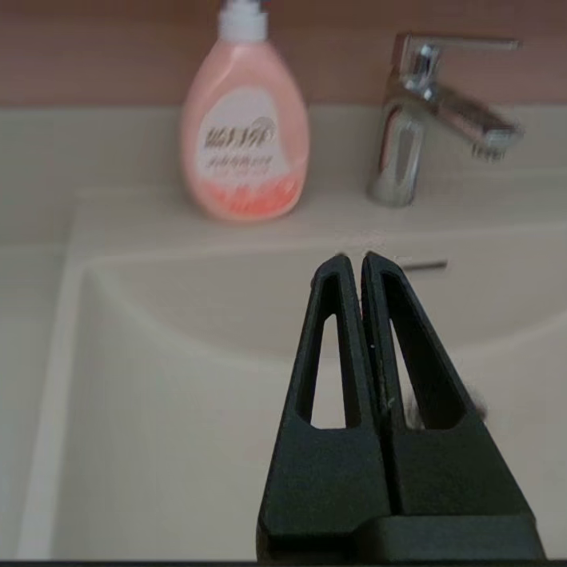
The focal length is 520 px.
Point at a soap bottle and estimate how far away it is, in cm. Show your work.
Position in the image: (243, 114)
Edge pixels: (183, 110), (305, 110)
Size in the image = 305 - 183 = 122 px
Real size ≈ 10.2 cm
Distance from the camera = focal length * real size / size in the image = 520 * 10.2 / 122 = 43.5 cm
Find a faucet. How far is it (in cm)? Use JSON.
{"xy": [417, 98], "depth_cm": 45.3}
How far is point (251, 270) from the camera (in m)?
0.46
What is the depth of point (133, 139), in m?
0.49
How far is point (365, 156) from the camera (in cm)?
54.9
